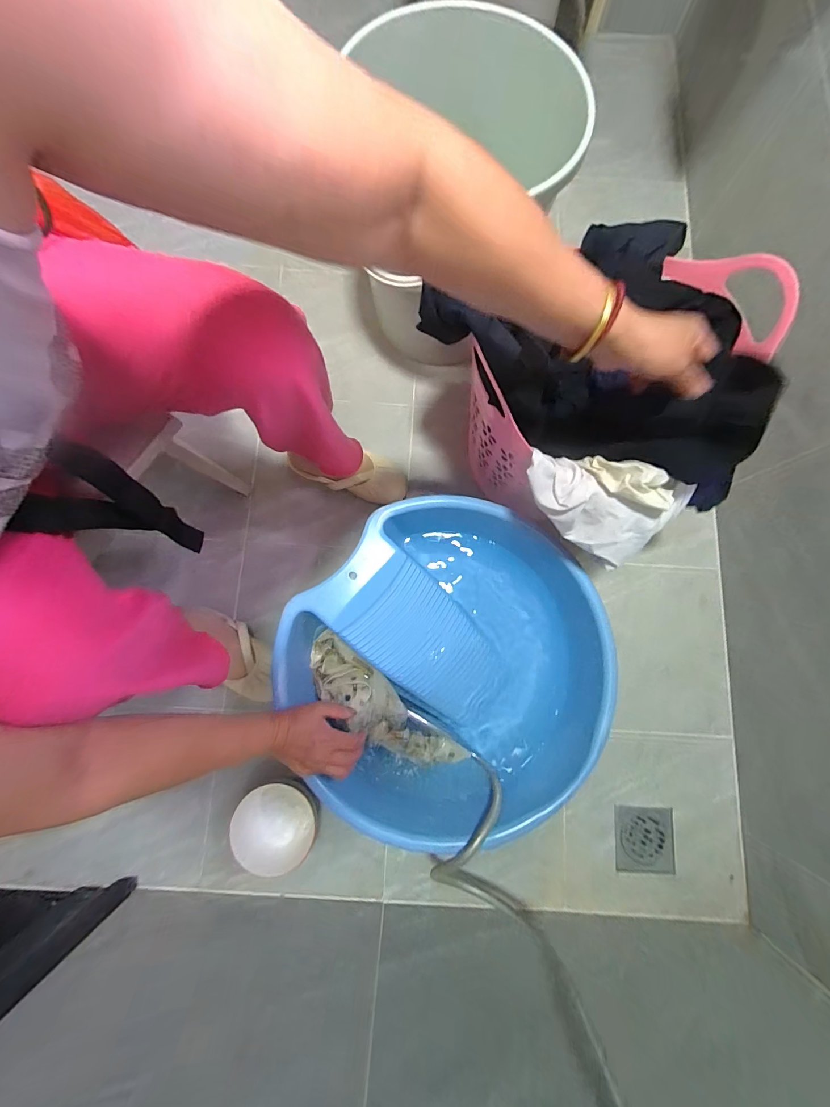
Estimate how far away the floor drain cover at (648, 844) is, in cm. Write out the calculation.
Opposite edges: (644, 807), (644, 874)
True size: about 11.5 cm
Size in pixels = 874 - 807 = 67 px
Focal length: about 380 px
Distance = focal length * true size / size in pixels = 380 * 11.5 / 67 = 65.2 cm
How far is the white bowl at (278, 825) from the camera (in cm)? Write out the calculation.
Opposite edges: (273, 782), (273, 878)
True size: about 15.3 cm
Size in pixels = 878 - 782 = 96 px
Distance = focal length * true size / size in pixels = 380 * 15.3 / 96 = 60.6 cm
